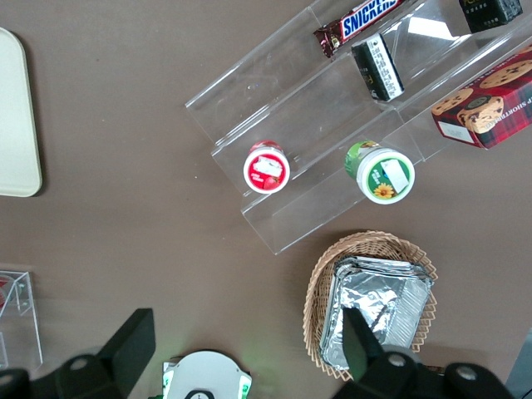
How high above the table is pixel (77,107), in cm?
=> 0.0cm.
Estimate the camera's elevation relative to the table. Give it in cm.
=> 54.0cm.
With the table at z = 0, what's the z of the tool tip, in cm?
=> 41.1cm.
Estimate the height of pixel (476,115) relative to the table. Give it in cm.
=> 23.4cm.
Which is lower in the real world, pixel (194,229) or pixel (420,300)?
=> Pixel (194,229).
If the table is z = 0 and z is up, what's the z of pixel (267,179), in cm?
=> 17.1cm.
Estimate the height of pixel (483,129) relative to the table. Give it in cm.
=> 23.4cm.
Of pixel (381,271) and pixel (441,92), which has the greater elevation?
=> Pixel (441,92).
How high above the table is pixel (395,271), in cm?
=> 8.0cm.
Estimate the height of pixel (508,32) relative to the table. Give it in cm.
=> 12.6cm.
